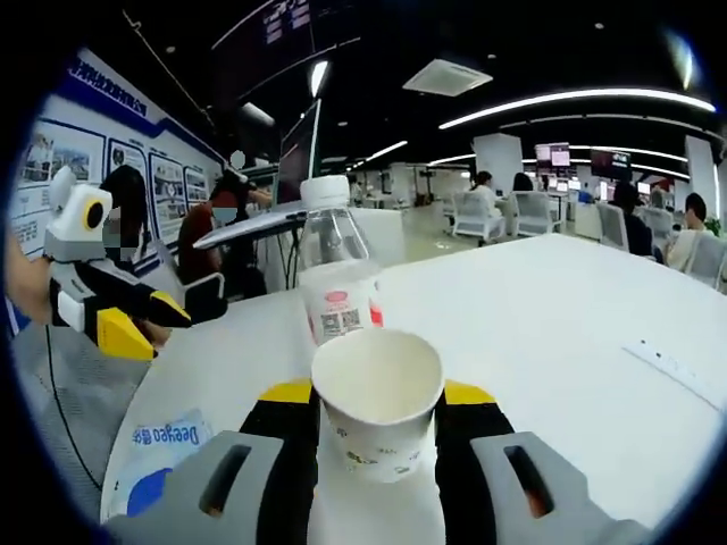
Say the depth of the paper cup located at (x=378, y=397). 8.2cm from the camera.
Say the depth of the surface at (x=429, y=217). 491.3cm from the camera.
Say the depth of the surface at (x=314, y=411). 8.1cm from the camera.
Say the depth of the surface at (x=230, y=372). 22.6cm from the camera.
